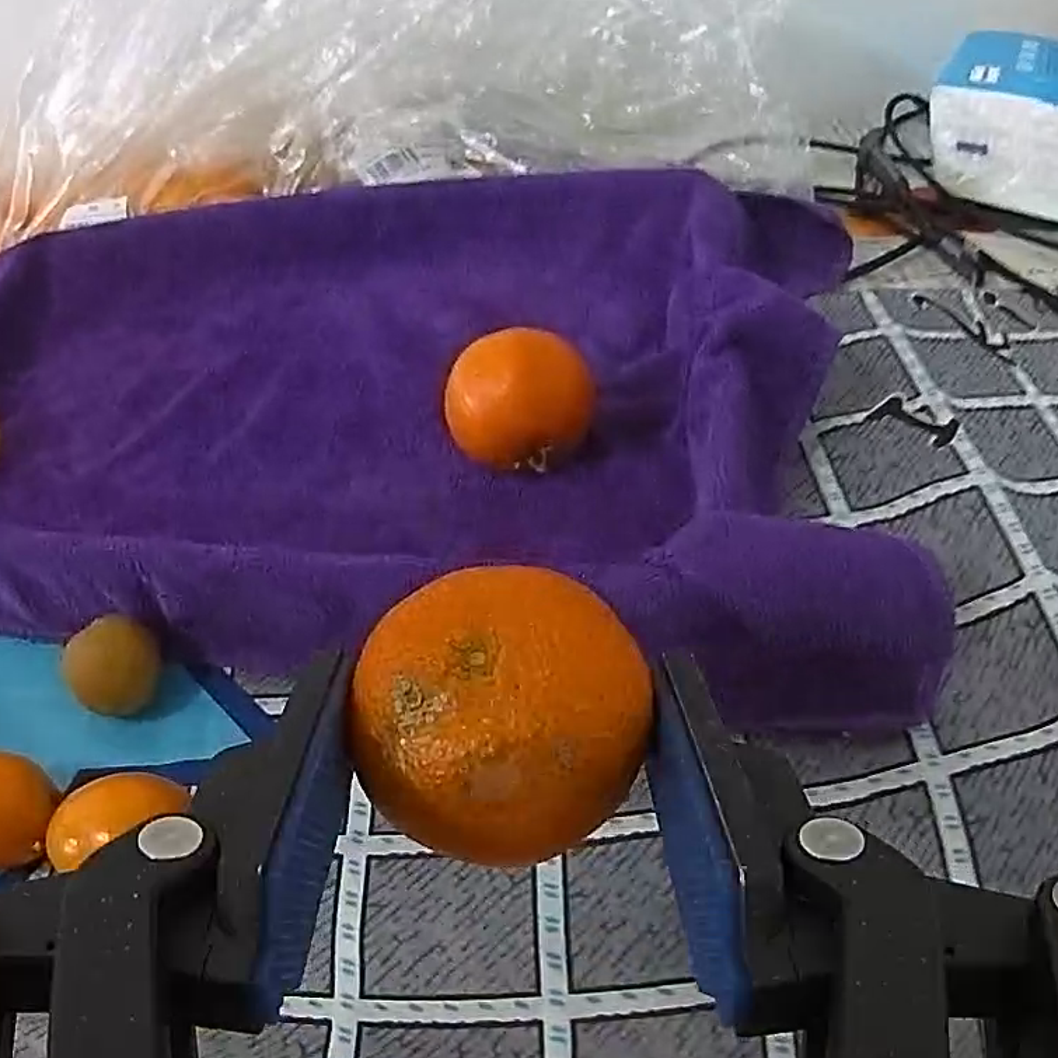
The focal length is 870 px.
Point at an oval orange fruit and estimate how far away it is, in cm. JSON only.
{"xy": [519, 390], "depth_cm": 23.3}
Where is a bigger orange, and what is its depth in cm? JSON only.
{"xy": [502, 699], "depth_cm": 10.0}
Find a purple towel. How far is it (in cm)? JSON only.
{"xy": [230, 458], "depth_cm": 28.1}
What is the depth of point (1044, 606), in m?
0.177
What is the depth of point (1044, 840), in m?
0.142
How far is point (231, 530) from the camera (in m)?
0.255
